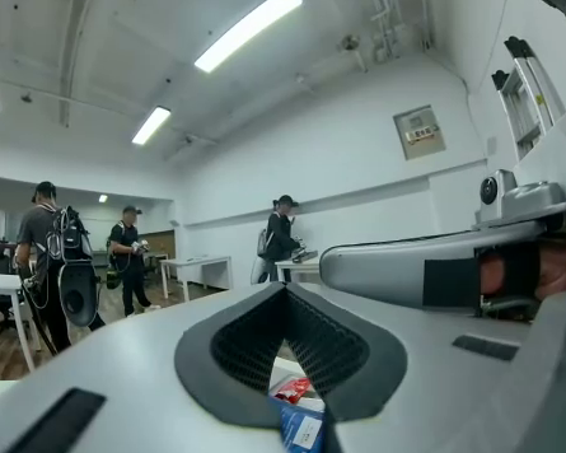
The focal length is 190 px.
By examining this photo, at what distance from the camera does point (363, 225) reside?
2.286 metres

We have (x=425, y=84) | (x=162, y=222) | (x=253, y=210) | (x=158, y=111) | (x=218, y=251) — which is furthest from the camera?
(x=162, y=222)

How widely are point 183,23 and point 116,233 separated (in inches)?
108.08

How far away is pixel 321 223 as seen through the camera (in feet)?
8.480

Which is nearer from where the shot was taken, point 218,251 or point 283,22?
point 283,22

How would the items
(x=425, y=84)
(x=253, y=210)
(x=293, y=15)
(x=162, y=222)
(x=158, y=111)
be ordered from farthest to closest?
(x=162, y=222) → (x=253, y=210) → (x=158, y=111) → (x=425, y=84) → (x=293, y=15)

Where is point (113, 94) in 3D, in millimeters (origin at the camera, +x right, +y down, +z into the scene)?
(-2751, -1956, 1998)

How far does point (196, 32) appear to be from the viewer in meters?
1.409

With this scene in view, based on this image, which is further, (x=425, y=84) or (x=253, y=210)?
(x=253, y=210)

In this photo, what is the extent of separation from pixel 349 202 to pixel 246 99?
2.249 meters

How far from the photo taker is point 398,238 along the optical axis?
2.070 metres

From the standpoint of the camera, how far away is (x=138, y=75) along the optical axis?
5.942ft

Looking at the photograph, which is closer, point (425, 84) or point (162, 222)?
point (425, 84)

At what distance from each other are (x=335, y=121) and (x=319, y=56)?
3.001 feet

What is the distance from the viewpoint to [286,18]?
134.5 centimetres

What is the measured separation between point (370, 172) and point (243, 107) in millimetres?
2216

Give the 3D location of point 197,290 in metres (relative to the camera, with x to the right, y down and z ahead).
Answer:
(-1.747, 1.378, 3.829)

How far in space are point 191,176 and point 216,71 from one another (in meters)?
2.621

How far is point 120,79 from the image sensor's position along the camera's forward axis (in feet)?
5.795

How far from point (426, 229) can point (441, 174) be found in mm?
628

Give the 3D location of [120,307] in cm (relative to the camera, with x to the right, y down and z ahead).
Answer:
(-268.7, 147.5, 264.1)

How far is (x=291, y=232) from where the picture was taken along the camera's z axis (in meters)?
2.834

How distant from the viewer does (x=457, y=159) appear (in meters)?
1.530
